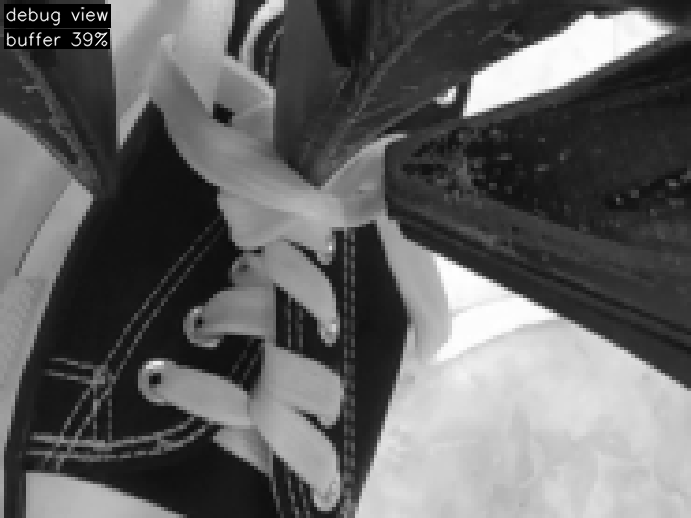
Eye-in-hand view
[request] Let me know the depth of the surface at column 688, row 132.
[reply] 11.6 cm
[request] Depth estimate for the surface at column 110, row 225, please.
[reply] 15.5 cm
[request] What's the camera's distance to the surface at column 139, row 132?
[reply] 16.2 cm
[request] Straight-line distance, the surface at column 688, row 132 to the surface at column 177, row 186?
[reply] 9.4 cm
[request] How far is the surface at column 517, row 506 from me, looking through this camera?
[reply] 24.4 cm
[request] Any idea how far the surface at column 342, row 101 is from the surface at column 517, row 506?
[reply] 17.9 cm
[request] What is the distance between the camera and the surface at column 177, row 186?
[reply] 16.4 cm
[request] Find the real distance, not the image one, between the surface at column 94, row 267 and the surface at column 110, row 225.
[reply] 0.9 cm
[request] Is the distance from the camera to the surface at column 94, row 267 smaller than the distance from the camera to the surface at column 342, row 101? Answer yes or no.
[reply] No
